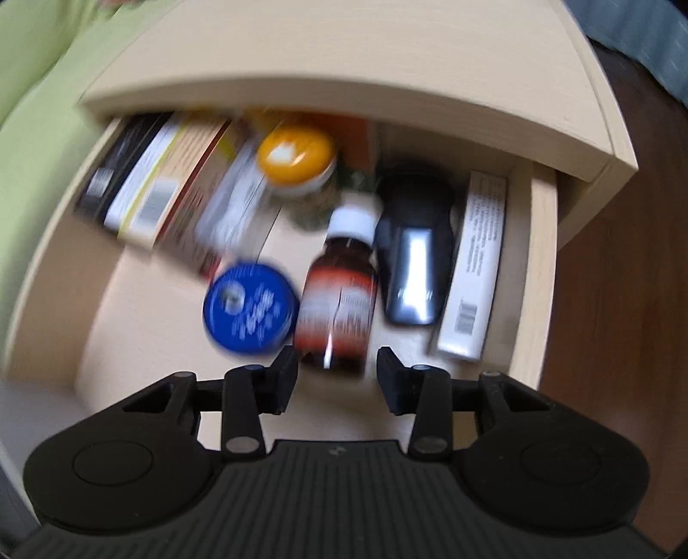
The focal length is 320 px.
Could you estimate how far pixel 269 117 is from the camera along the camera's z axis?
0.193 meters

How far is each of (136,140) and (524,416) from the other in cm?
27.6

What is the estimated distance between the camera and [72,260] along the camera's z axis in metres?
0.199

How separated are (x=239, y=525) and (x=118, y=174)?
240 mm

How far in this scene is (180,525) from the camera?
33mm

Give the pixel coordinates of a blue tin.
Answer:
[252,310]

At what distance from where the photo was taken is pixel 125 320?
0.766 feet

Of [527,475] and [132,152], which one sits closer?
[527,475]

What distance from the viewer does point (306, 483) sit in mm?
47

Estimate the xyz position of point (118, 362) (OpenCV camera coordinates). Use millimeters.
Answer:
(-199, 75, 225)

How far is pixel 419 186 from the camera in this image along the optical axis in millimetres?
205

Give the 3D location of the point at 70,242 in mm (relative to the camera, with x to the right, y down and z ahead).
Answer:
(-227, -28, 194)

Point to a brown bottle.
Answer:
[340,293]

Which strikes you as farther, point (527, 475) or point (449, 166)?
point (449, 166)

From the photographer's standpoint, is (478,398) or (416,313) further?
(416,313)

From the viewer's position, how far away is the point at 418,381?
96mm

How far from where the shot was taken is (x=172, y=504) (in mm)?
37

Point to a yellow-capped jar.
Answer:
(297,159)

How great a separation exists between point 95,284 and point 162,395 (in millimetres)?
234

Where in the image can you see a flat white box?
(473, 267)

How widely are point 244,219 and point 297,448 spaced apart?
184mm
